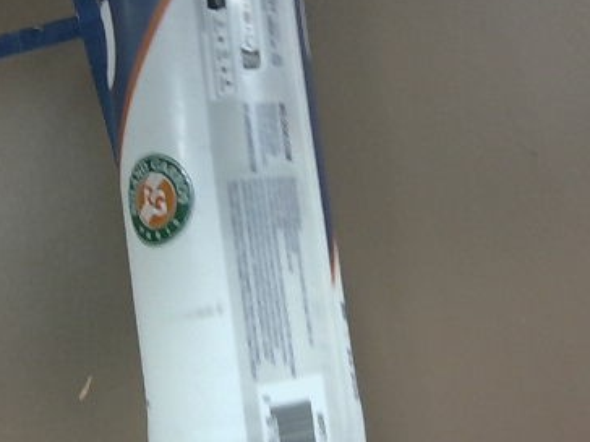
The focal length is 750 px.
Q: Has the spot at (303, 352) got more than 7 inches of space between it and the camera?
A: Yes
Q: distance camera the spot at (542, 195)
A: 13.9 inches
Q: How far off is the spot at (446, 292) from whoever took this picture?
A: 13.6 inches
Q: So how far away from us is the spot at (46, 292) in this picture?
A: 13.1 inches
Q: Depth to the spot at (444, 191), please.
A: 13.8 inches
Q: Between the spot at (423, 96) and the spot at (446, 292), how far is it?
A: 3.6 inches
